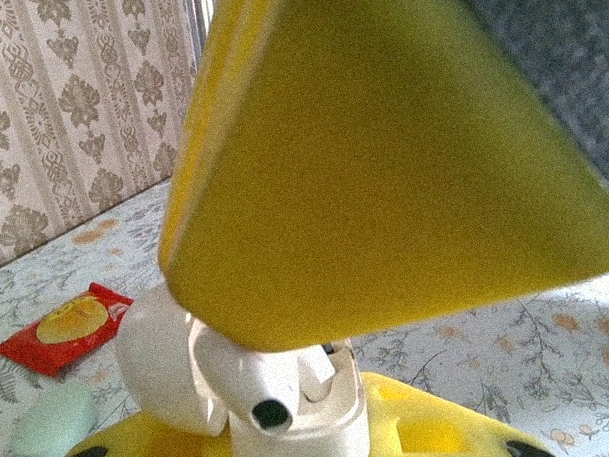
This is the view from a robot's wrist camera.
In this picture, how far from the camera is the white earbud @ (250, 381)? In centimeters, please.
~5.0 centimetres
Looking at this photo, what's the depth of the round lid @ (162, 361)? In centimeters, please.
~5.5 centimetres
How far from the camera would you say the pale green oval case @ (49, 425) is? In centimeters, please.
~28.0 centimetres
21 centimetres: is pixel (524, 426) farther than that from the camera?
Yes
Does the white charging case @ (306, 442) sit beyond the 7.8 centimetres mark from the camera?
No
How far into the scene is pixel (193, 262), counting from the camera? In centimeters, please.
~3.9 centimetres
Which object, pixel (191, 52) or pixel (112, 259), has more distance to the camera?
Pixel (191, 52)
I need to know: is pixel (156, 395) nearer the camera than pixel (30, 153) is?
Yes
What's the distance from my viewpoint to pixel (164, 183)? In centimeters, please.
~74.9 centimetres
